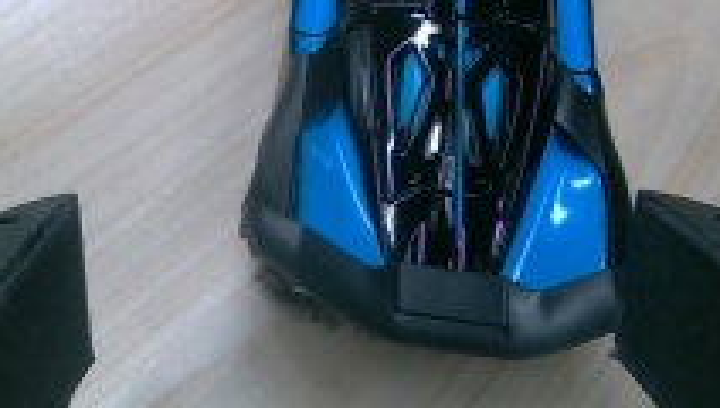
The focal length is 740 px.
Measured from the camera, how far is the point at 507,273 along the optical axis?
0.399 feet

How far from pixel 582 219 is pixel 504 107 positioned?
2.4 centimetres

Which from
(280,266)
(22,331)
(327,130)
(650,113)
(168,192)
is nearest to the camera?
(22,331)

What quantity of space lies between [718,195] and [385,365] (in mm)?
86

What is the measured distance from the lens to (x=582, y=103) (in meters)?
0.143

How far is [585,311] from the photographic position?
117mm

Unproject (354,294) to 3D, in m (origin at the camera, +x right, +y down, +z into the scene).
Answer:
(-0.001, 0.014, 0.112)

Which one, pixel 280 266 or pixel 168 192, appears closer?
pixel 280 266

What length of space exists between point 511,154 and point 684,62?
8.2 centimetres

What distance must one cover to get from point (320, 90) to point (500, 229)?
4.1 centimetres

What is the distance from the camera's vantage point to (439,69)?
136 mm

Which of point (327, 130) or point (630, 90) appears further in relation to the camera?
point (630, 90)

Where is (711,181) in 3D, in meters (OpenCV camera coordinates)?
(0.078, -0.005, 0.173)

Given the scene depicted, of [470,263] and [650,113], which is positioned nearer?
[470,263]

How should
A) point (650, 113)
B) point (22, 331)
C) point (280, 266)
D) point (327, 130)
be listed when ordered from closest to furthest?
point (22, 331) → point (280, 266) → point (327, 130) → point (650, 113)

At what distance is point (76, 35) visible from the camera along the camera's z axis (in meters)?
0.168

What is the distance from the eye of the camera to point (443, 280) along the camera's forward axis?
0.118 metres

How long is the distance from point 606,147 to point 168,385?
91 millimetres

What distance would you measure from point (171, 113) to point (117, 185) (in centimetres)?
2.1

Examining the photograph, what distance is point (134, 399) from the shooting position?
13.1cm

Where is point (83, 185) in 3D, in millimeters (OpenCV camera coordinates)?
(-58, -4, 150)

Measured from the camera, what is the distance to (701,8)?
200 millimetres

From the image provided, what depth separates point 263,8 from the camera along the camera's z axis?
0.589 feet
